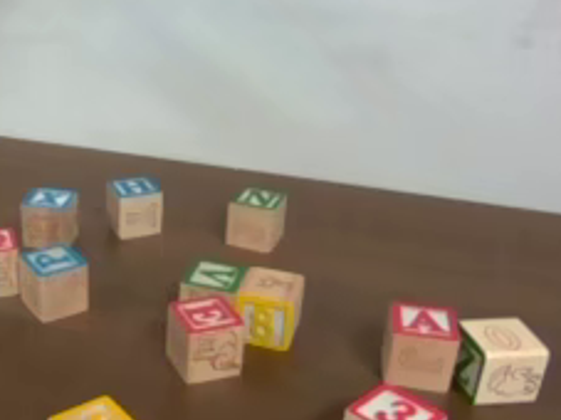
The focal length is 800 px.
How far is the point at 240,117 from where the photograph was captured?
2.091 ft

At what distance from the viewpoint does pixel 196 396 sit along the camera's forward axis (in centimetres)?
39.1

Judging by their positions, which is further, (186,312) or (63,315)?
(63,315)

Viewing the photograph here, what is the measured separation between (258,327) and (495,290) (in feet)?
0.529

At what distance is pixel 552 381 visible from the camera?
439mm

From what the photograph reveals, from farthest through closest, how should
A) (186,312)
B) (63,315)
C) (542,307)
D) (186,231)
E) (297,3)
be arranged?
(297,3)
(186,231)
(542,307)
(63,315)
(186,312)

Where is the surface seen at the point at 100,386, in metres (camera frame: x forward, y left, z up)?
(0.387, 0.088, -0.088)

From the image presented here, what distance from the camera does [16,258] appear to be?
17.50 inches

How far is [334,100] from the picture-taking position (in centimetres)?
62.0

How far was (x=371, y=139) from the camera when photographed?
627mm

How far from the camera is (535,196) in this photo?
0.624 m

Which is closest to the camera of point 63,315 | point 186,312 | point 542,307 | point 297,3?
point 186,312

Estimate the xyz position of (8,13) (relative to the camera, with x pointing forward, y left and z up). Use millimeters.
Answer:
(633, 220, 162)

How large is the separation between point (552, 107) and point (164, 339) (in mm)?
319

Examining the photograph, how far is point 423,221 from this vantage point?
59.4 cm

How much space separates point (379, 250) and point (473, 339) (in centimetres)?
14.7

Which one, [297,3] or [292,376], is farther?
[297,3]

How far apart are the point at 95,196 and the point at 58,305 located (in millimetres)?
166

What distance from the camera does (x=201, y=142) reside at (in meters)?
0.650

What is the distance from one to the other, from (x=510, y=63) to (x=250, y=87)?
17.4cm

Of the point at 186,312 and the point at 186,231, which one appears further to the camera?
the point at 186,231

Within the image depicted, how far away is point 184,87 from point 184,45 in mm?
33

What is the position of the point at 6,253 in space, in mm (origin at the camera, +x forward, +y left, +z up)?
(441, 156, -24)
